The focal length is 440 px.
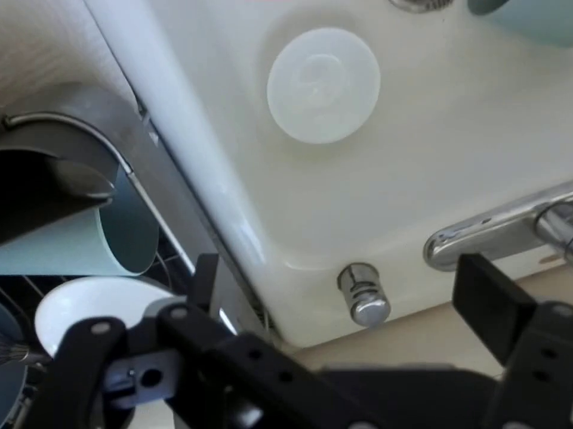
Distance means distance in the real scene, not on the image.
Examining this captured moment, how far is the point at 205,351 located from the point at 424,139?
1.865 ft

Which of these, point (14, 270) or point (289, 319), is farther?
point (289, 319)

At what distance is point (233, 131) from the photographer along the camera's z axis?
554mm

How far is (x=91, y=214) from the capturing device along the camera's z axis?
269 millimetres

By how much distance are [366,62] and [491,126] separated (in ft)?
0.634

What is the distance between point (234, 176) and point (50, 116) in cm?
20.4

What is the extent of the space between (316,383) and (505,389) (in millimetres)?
34

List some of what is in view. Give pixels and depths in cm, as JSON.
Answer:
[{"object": "sink", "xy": [440, 143], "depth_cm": 60.7}, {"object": "dish rack", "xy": [86, 107], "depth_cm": 27.2}]

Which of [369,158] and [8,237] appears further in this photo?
[369,158]

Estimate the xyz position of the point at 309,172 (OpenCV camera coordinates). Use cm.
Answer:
(3.0, -5.7, 60.0)

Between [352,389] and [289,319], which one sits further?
[289,319]

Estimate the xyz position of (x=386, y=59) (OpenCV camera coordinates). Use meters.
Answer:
(0.123, -0.193, 0.555)

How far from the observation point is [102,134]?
0.847 ft

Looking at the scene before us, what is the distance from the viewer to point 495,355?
0.451 feet

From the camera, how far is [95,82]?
33.2cm

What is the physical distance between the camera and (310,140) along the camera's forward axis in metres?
0.582

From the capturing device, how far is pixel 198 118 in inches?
14.94

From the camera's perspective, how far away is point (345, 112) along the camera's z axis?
0.574 m
